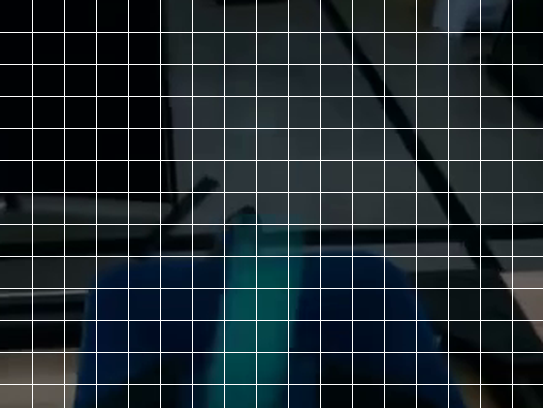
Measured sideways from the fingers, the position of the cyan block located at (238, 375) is 0.4 centimetres left.
